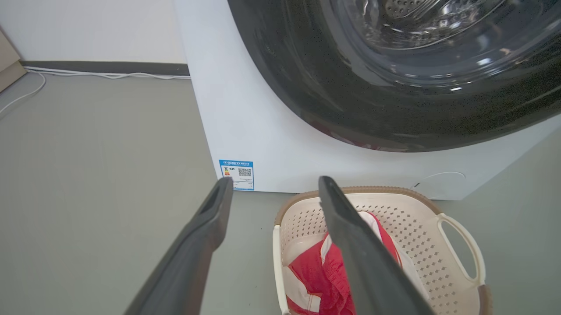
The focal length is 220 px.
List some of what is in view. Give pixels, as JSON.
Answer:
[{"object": "white cable", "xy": [105, 75]}, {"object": "blue energy label", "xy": [236, 174]}]

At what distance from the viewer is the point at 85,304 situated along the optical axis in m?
0.36

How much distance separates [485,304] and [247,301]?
35.6cm

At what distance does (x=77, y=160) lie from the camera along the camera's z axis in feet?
1.86

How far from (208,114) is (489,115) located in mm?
389

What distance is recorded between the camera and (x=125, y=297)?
367 mm

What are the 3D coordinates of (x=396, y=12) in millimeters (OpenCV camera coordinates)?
(139, -164, 246)

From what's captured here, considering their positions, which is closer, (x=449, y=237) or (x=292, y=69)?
(x=292, y=69)

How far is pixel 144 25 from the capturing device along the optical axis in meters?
0.73

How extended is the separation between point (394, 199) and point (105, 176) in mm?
674

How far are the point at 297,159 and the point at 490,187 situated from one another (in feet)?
1.87

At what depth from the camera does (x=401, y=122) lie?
0.29 metres

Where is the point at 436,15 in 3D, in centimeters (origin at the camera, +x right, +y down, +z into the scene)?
(19.0, -16.4, 24.9)

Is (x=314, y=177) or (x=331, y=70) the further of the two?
(x=314, y=177)

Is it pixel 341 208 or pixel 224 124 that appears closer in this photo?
pixel 341 208

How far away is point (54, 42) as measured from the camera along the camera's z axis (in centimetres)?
73.9

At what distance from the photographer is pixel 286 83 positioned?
25.1cm

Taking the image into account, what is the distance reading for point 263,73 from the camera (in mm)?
242
